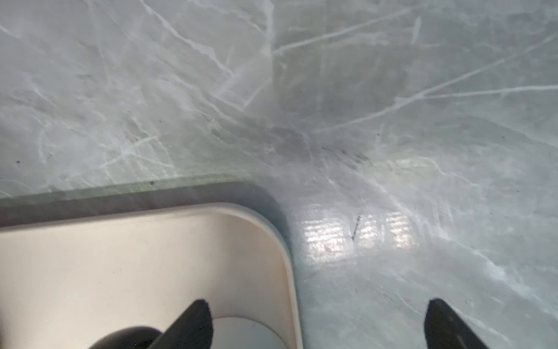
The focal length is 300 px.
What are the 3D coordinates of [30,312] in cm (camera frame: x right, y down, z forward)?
(-12.8, 6.6, 18.2)

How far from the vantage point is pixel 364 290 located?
0.540 ft

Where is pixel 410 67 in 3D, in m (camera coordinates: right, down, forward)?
(0.061, -0.047, 0.128)

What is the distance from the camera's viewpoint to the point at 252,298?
0.551ft

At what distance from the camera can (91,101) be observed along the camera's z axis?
0.484 feet

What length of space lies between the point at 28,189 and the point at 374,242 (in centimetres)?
17.3

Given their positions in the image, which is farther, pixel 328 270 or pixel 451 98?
pixel 328 270

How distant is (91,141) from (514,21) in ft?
0.667

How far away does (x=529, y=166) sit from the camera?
0.135m

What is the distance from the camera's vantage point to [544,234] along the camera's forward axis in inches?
5.71

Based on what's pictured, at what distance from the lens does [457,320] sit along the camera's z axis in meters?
0.079

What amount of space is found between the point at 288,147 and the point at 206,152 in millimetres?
39

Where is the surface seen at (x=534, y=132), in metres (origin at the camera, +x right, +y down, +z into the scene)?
(0.126, -0.019, 0.130)

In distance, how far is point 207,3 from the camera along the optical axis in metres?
0.129

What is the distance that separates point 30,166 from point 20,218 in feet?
0.088

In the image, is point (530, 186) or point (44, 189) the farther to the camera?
point (44, 189)

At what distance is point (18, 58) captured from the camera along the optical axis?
14.5 cm

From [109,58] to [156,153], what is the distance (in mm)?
44

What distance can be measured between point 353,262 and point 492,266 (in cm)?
7.6

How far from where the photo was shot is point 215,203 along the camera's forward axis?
15.7cm

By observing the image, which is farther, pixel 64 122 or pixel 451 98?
pixel 64 122
